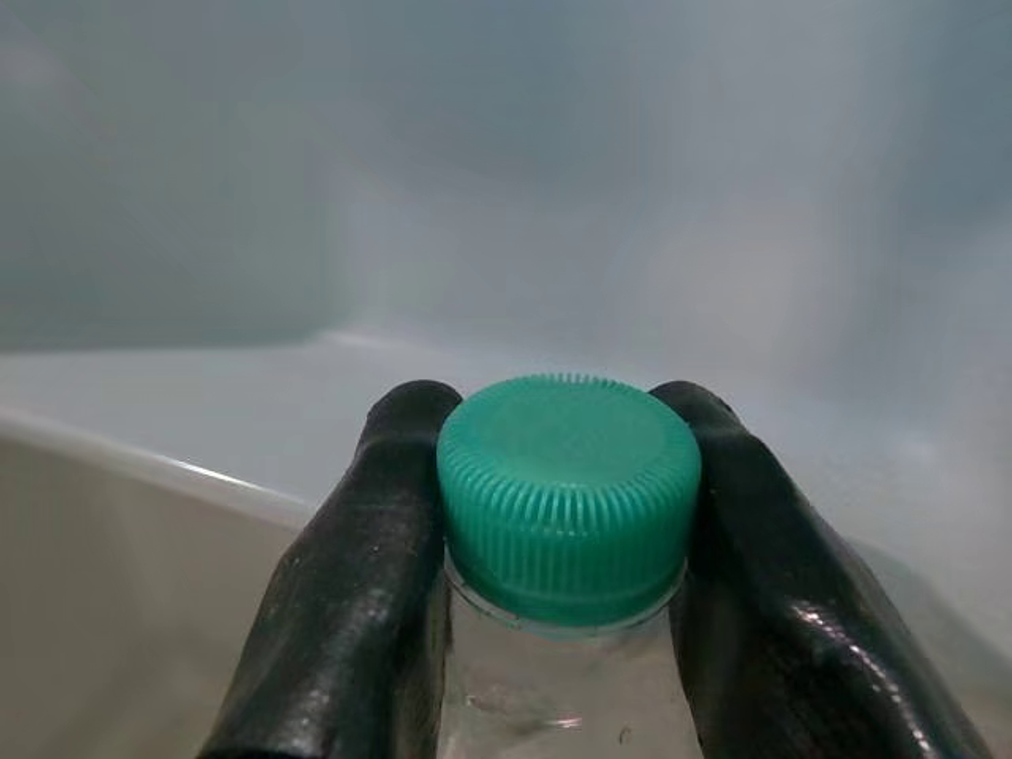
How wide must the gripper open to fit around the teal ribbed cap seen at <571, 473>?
About 0.026m

